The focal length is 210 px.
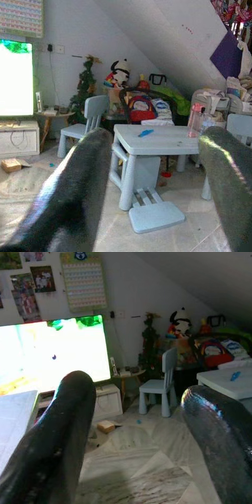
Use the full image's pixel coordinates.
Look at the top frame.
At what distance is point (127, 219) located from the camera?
4.327 ft

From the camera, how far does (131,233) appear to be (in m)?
1.210

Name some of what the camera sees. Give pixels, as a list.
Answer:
- tilted pale blue step stool (153,216)

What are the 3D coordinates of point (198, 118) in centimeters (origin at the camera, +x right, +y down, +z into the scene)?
(54.2, -5.3, 157.3)

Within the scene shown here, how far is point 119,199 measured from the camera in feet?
4.595

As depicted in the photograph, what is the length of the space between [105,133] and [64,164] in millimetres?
30

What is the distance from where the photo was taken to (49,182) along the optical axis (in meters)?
0.064

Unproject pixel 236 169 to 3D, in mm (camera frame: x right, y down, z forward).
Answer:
(35, 14, 66)

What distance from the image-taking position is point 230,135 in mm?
86

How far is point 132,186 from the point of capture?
136.2cm

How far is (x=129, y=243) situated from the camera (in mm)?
1148

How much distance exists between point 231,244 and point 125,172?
141.0cm

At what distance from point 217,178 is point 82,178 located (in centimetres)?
4.8

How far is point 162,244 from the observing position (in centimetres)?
115.7

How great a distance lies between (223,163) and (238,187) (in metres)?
0.011
